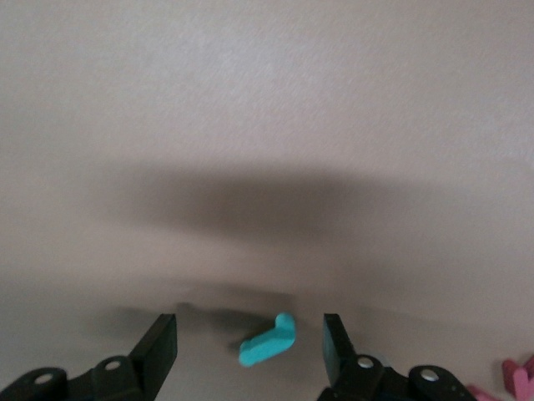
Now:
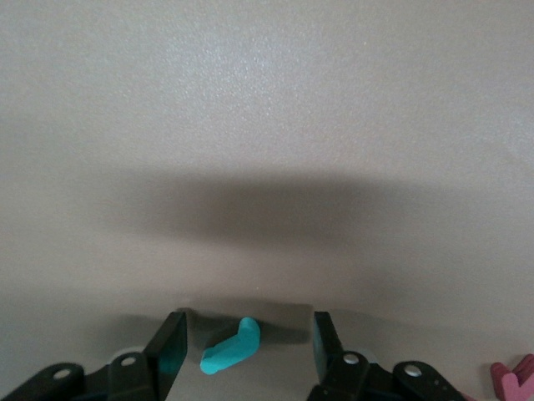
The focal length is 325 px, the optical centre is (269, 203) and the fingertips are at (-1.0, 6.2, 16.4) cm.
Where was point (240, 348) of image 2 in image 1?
[277, 341]
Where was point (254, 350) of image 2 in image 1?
[289, 344]
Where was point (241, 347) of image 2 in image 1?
[277, 341]
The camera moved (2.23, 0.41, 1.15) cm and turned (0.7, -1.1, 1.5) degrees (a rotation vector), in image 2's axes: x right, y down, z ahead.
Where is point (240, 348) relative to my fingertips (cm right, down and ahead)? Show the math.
In image 1: (277, 341)
Lens distortion: small
Without the rotation = (277, 341) rotated by (-0.7, 1.1, -1.5) degrees = (287, 345)
Parallax in x = 287 - 240 = 47 px
Pixels from centre = 287 - 269 = 18 px
Depth = (focal length × move right - pixels from centre × move ahead) / parallax = (325 × 2.23 - 18 × 1.15) / 47 = (724.75 - 20.7) / 47 = 704.05 / 47 = 15.0 cm
Right of the camera = (x - centre x) × depth / focal length = (240 - 269) × 15.0 / 325 = -1.3 cm
Down from the camera = (y - centre y) × depth / focal length = (348 - 203) × 15.0 / 325 = 6.7 cm
From the fingertips = (right, down, depth) - fingertips = (-1.3, 6.7, 15.0) - (-1.0, 6.2, 16.4) = (-0.3, 0.5, -1.4) cm
If I closed now, would that point be between the fingertips? yes
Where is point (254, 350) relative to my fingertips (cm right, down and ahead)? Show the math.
In image 1: (289, 344)
Lens distortion: small
Without the rotation = (289, 344) rotated by (-0.7, 1.1, -1.5) degrees = (299, 348)
Parallax in x = 299 - 254 = 45 px
Pixels from centre = 299 - 269 = 30 px
Depth = (focal length × move right - pixels from centre × move ahead) / parallax = (325 × 2.23 - 30 × 1.15) / 45 = (724.75 - 34.5) / 45 = 690.25 / 45 = 15.3 cm
Right of the camera = (x - centre x) × depth / focal length = (254 - 269) × 15.3 / 325 = -0.7 cm
Down from the camera = (y - centre y) × depth / focal length = (350 - 203) × 15.3 / 325 = 6.9 cm
From the fingertips = (right, down, depth) - fingertips = (-0.7, 6.9, 15.3) - (-1.0, 6.2, 16.4) = (0.3, 0.7, -1.1) cm
If I closed now, would that point be between the fingertips? yes
